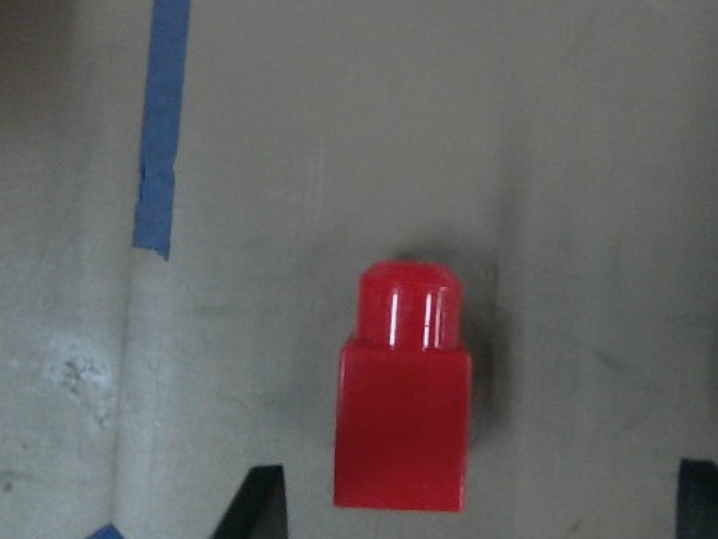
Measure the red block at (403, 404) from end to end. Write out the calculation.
True size ≈ 5.9 cm
Opposite edges: (398, 509), (411, 263)
Size in the image = √((411 − 398)² + (509 − 263)²) = 246 px
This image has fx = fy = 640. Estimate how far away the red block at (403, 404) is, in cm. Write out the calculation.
Depth = focal length × true size ÷ size in the image = 640 × 5.9 ÷ 246 = 15.3 cm
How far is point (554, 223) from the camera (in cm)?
18.3
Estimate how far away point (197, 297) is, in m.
0.180
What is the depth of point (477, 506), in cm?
18.4
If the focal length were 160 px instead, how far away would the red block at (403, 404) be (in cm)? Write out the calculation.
Depth = focal length × true size ÷ size in the image = 160 × 5.9 ÷ 246 = 3.8 cm
